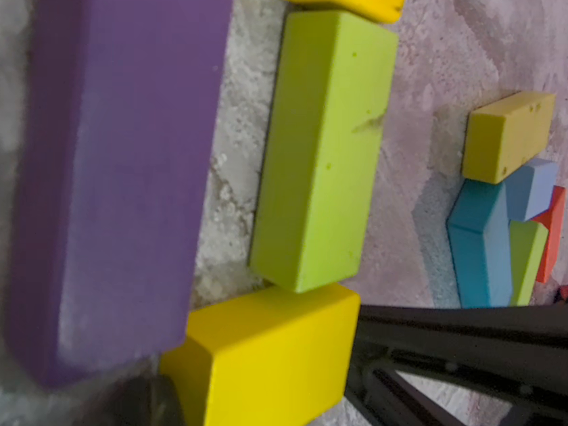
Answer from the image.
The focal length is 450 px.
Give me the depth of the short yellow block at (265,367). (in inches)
4.2 inches
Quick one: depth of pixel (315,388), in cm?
12.9 centimeters
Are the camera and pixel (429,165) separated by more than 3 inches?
yes
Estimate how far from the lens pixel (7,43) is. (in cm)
5.6 centimeters
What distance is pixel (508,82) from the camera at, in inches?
10.8 inches
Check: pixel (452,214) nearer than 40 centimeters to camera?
yes
